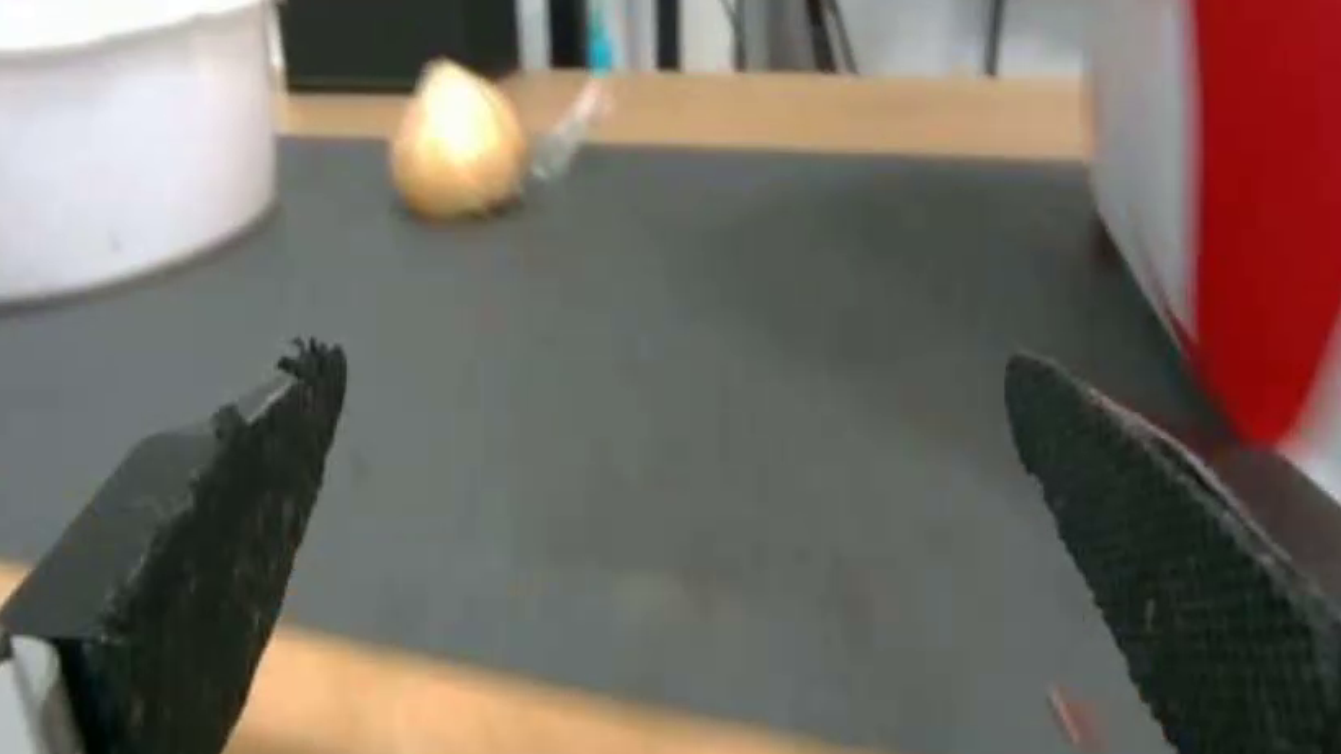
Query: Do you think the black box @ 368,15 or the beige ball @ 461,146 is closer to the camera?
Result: the beige ball
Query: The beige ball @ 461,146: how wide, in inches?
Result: 2.8 inches
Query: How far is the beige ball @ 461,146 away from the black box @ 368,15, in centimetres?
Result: 36.8 centimetres
